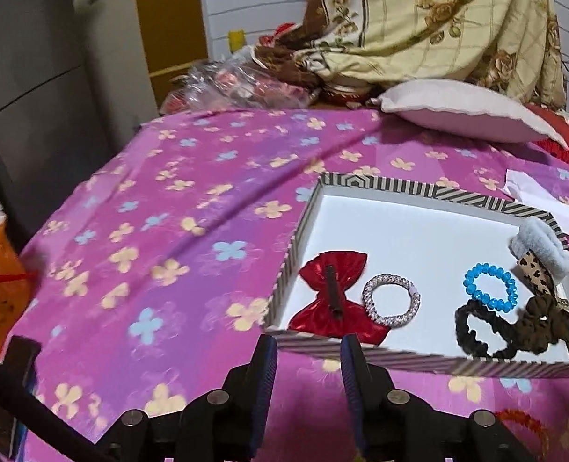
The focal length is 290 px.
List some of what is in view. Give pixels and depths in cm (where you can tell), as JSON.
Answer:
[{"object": "orange bracelet", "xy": [525, 428]}, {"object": "pale beaded bracelet", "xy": [391, 301]}, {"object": "striped-rim white tray", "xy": [403, 361], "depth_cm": 18.0}, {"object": "red bow", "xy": [333, 301], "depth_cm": 23.0}, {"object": "leopard bow", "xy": [558, 324]}]

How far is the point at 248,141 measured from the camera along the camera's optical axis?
22.06 inches

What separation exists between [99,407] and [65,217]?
1.407 feet

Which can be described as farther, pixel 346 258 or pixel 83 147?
pixel 83 147

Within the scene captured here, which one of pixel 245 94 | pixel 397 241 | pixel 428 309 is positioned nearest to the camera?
pixel 428 309

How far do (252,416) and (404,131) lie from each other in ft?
1.961

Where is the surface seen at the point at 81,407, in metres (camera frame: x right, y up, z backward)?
(-0.202, -0.157, -0.186)

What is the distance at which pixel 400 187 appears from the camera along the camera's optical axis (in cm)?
33.8

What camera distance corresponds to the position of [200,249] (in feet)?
1.070

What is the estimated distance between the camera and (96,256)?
1.145 ft

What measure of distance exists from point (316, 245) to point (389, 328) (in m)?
0.124

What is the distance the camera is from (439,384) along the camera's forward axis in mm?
179

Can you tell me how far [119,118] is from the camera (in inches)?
53.64

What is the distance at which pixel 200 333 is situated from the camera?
243 mm

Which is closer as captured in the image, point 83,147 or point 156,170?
point 156,170

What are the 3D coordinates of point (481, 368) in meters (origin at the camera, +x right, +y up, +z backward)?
(0.148, -0.100, -0.161)

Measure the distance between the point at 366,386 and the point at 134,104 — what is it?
5.455 feet

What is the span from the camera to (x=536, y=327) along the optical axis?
0.177 m
